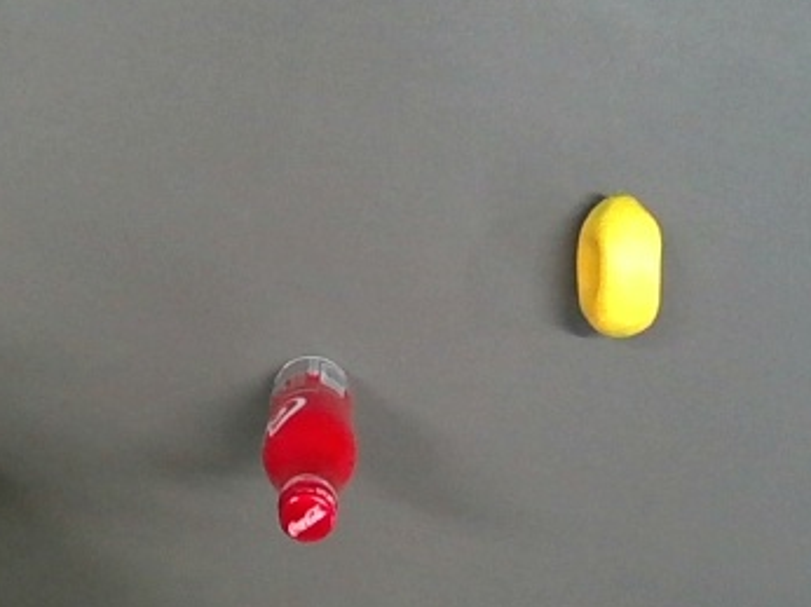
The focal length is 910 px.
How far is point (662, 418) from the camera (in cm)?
60.6
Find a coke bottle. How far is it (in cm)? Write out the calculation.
Pixel: (312, 437)
Endpoints: (263, 449), (355, 449)
Apparent size = 355 - 263 = 92 px
True size ≈ 4.8 cm
Distance = focal length · true size / apparent size = 910 · 4.8 / 92 = 47.5 cm
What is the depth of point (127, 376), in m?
0.60
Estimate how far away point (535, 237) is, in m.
0.57
